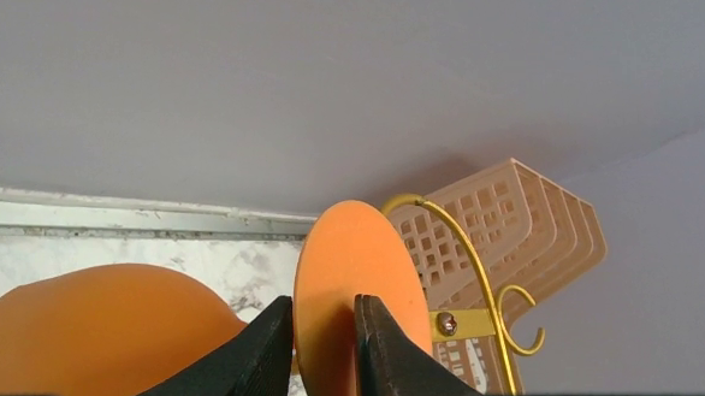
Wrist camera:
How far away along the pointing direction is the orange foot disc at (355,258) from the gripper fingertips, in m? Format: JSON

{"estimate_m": 0.015}

